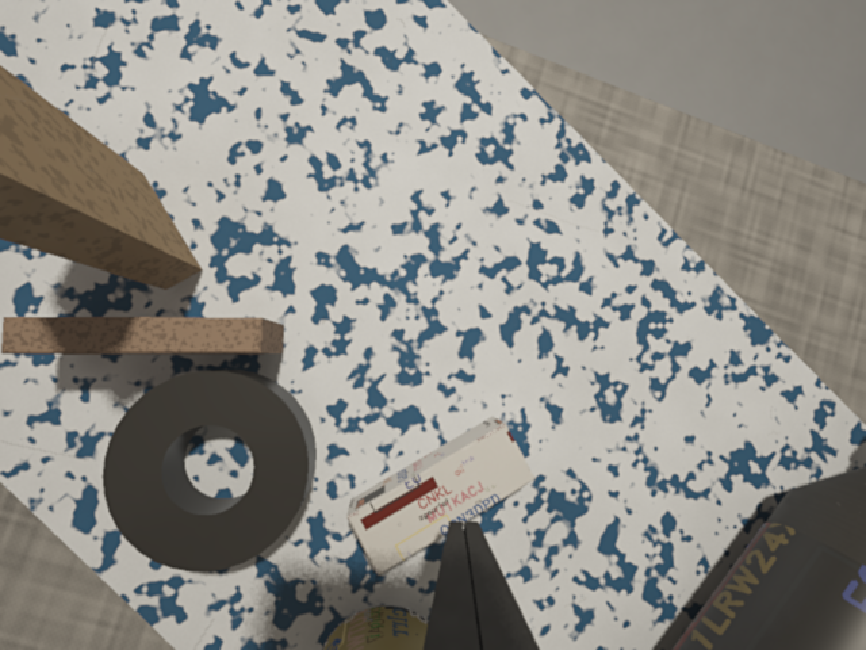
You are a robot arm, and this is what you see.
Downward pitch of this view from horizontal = 83°
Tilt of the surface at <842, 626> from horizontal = 50°
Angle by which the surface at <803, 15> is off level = 0°
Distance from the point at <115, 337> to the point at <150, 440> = 0.04 meters
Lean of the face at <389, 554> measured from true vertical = 90°
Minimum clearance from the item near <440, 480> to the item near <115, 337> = 0.07 meters
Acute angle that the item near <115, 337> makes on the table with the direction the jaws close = 1°
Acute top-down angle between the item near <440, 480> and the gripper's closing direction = 30°
